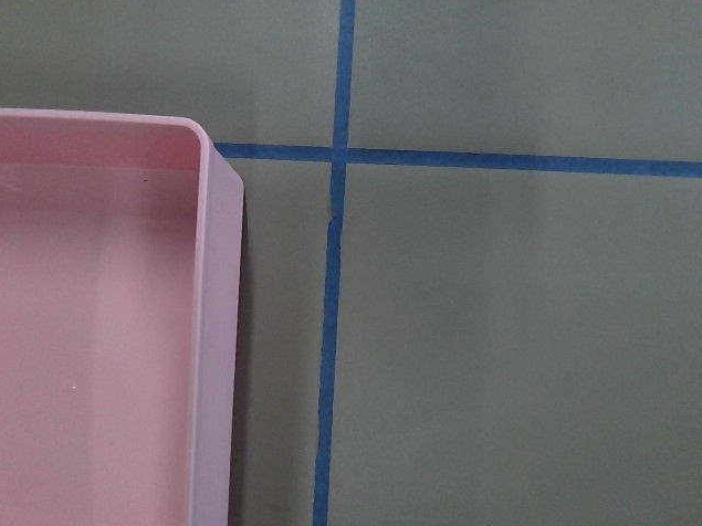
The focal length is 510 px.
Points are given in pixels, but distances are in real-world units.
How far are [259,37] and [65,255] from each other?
20.3 cm

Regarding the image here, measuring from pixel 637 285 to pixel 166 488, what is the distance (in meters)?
0.351

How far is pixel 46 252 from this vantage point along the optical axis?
359mm

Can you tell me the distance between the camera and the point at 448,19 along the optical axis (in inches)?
13.65

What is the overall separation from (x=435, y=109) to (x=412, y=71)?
3.0 centimetres

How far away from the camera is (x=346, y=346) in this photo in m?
0.352

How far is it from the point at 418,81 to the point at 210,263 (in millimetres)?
190

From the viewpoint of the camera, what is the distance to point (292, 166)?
1.156 feet

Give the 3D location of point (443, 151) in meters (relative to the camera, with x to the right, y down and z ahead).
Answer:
(0.063, -0.076, 0.348)

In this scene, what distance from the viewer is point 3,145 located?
12.47 inches

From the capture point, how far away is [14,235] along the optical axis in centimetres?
35.9

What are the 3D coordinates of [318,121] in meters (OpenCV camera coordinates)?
(-0.022, -0.098, 0.351)

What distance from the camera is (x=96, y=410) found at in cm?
35.8

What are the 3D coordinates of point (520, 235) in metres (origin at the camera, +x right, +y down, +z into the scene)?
(0.115, -0.018, 0.347)

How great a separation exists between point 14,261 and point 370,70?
0.927 feet

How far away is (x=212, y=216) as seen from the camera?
0.871 ft

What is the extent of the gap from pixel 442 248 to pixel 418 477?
0.520 ft

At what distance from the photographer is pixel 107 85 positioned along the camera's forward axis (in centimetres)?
35.8
